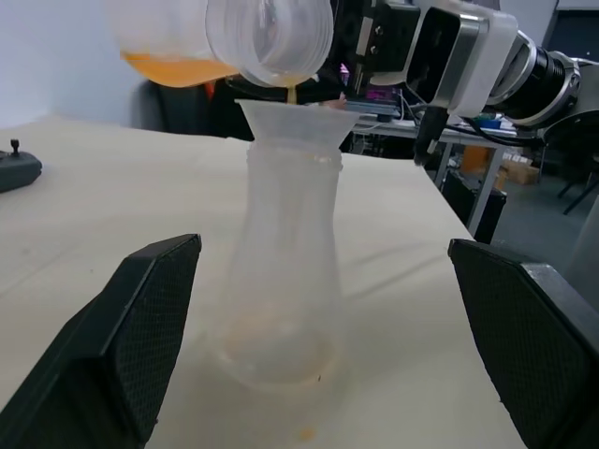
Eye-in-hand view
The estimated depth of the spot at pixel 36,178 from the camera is 466 millimetres.
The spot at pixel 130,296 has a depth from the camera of 64 millimetres.
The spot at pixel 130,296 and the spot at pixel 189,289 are 28 millimetres apart.
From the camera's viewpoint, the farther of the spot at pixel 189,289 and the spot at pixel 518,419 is the spot at pixel 189,289.
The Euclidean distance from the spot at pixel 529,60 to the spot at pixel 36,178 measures 541 millimetres.
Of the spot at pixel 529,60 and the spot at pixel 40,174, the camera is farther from the spot at pixel 40,174.
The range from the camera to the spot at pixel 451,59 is 173 millimetres.
